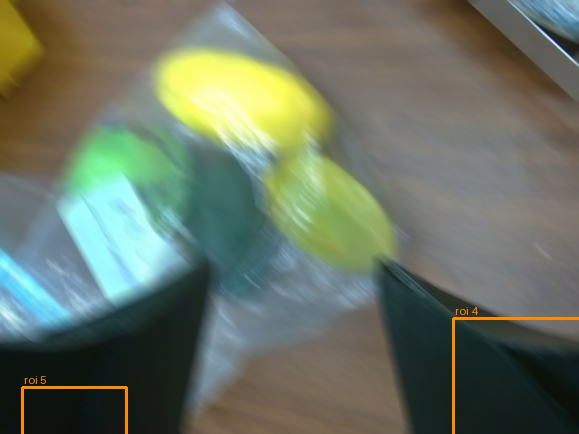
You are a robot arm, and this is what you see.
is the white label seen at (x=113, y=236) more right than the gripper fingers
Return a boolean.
false

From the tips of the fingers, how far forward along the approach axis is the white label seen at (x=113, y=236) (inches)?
1.3

